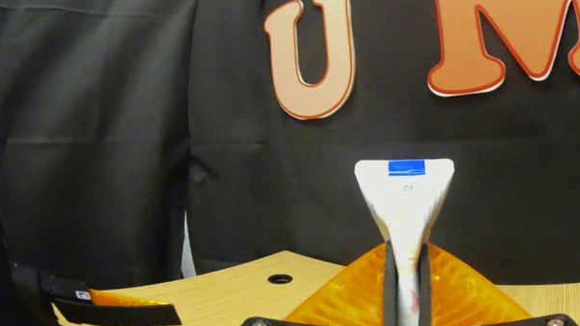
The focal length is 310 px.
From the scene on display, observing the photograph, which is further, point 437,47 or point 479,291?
point 437,47

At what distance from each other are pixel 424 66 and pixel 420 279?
399 millimetres

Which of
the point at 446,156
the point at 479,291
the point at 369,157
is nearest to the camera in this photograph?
the point at 479,291

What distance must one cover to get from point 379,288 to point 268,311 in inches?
20.22

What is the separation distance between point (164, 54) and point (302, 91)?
545mm

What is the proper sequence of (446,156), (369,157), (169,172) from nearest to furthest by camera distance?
1. (446,156)
2. (369,157)
3. (169,172)

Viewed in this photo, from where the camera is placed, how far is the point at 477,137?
0.369 meters

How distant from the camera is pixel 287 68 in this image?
660 mm

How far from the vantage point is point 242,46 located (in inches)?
30.89

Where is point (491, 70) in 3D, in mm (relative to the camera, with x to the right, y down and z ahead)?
(263, -138, 321)

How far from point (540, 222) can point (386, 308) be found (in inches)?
15.48

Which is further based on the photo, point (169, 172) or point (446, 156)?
point (169, 172)

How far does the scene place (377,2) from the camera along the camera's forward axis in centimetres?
43.7

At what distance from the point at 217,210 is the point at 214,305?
397 millimetres

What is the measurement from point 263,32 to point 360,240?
2.003ft

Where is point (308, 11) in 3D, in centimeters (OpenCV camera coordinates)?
(1.9, -35.8, 58.0)

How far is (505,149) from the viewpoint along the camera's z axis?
13.37 inches

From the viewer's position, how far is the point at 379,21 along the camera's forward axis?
0.444 m

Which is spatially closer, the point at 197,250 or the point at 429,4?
the point at 429,4

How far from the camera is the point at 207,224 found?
0.985 metres

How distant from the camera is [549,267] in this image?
0.321 metres

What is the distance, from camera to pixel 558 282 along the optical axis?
0.313m

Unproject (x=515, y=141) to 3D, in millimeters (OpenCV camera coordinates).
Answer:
(296, -25, 325)
